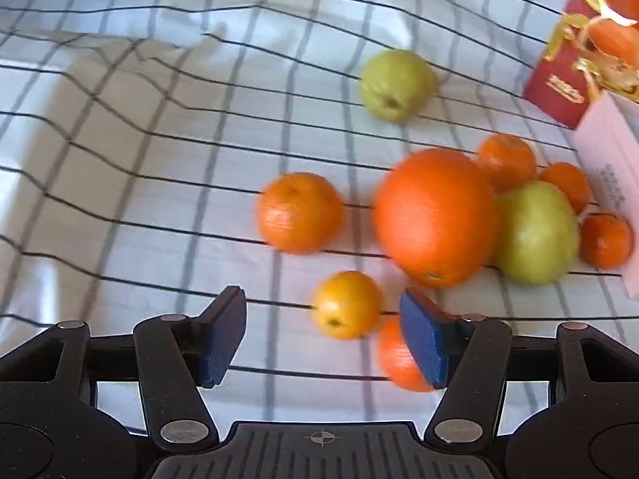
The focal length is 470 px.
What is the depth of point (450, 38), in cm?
41.8
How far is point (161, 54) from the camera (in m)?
0.346
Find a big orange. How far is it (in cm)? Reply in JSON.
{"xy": [435, 204], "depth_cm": 22.9}
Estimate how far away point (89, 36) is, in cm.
31.8
